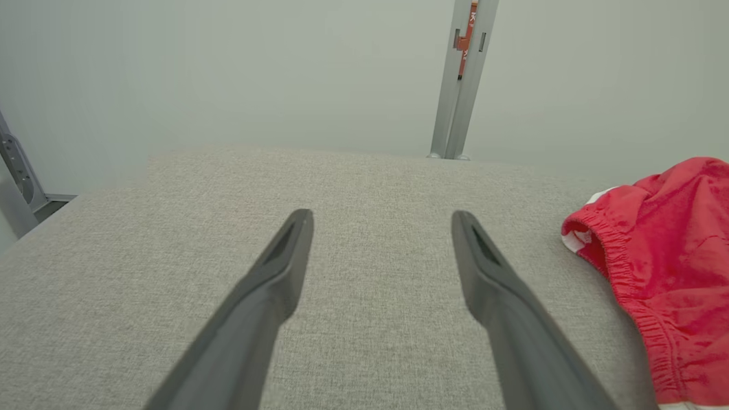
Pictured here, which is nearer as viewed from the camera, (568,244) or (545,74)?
(568,244)

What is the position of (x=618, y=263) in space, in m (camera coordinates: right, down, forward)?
(0.186, 0.043, 0.239)

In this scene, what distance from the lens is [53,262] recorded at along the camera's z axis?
10.41 inches

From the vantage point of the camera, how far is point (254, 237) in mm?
285

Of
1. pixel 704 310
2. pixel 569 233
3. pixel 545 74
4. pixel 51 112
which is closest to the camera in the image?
pixel 704 310

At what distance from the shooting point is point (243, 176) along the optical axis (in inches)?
14.85

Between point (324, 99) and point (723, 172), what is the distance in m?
0.625

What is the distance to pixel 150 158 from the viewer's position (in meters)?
0.441

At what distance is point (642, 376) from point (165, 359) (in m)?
0.288

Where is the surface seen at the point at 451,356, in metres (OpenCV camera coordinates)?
(0.053, 0.093, 0.203)

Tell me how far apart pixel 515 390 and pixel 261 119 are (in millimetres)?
755

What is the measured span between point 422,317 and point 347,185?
0.590 ft

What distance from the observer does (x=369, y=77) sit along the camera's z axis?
0.689m

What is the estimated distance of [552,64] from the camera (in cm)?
66.4

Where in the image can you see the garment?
[701,268]

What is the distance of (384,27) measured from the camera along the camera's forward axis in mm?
638

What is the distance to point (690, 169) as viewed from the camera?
0.948ft

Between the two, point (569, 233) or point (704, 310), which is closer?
point (704, 310)
